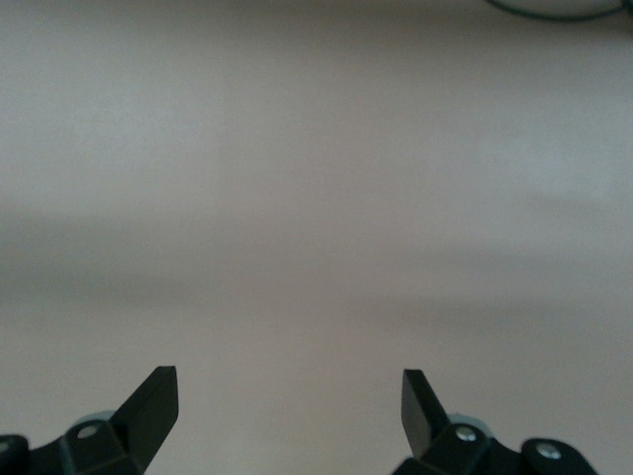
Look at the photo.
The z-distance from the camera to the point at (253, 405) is 59.5 centimeters.
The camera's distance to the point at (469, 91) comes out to 51.8 centimeters.
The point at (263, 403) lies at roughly 59.5 centimeters from the camera.
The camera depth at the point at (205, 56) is 51.0 centimeters.
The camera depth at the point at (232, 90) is 51.7 centimeters.
